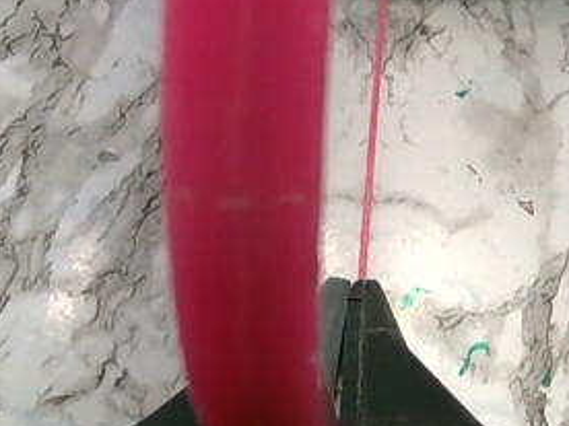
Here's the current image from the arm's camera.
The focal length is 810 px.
1. Say the depth of the spot at (x=264, y=167). I need it in inches. Return JSON.
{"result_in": 2.4}
2. Say the depth of the spot at (x=409, y=180). I need it in inches. Return JSON.
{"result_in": 13.6}
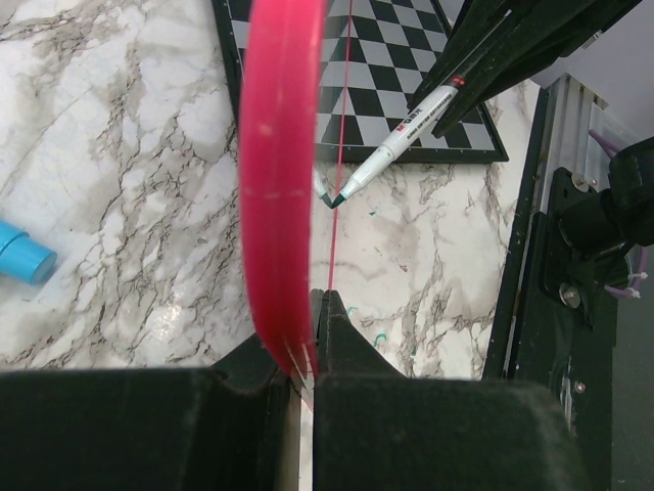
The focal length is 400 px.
3. Say the depth of the spot at (x=285, y=67). I need it in inches. Return JSON.
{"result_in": 2.0}
4. Say the depth of the spot at (x=501, y=18). I need it in inches. Return JSON.
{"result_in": 6.5}
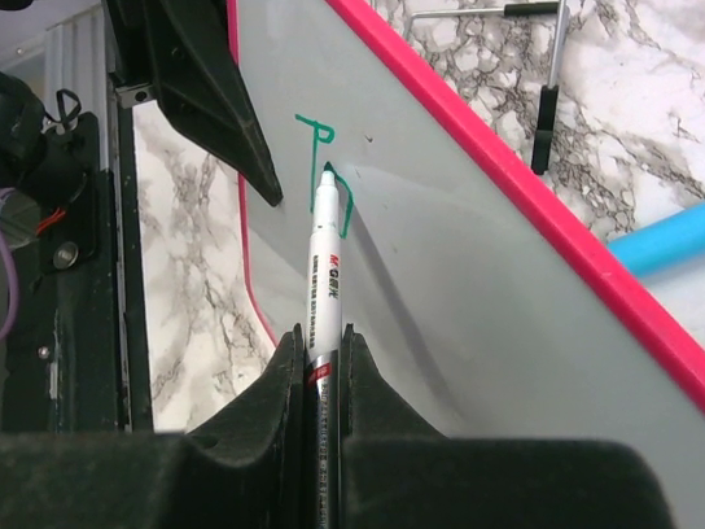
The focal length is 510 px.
5. Say the depth of the spot at (x=197, y=412). I need it in inches. Return JSON.
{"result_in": 16.7}
6. Say the depth of the spot at (x=138, y=173). I need it in inches. Return JSON.
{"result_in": 21.7}
